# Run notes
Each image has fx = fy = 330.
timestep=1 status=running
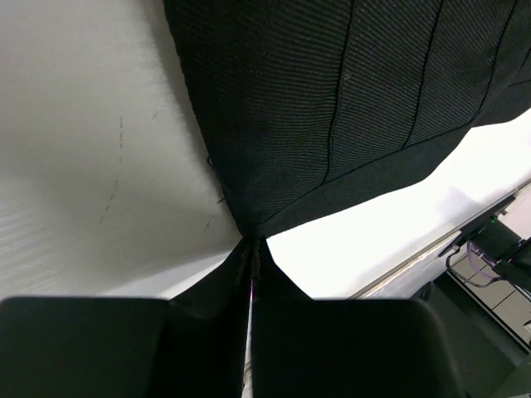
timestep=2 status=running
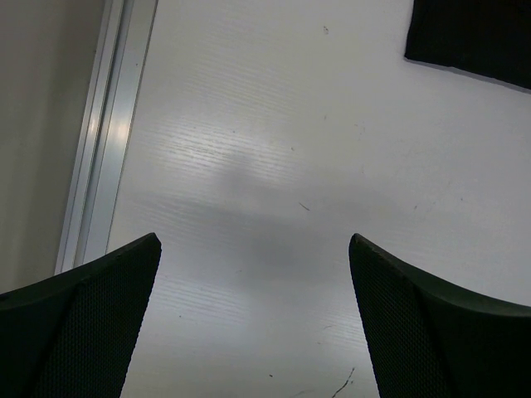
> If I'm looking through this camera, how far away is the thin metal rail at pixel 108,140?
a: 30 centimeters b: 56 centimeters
a
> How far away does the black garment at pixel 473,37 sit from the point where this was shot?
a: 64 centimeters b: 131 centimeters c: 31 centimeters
c
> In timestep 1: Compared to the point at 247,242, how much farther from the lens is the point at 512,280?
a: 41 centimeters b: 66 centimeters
a
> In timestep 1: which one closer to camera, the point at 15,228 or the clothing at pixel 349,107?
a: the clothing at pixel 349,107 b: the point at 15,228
b
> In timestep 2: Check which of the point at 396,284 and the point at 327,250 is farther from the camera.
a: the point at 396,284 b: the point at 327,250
b
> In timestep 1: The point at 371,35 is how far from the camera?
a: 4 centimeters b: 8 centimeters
b
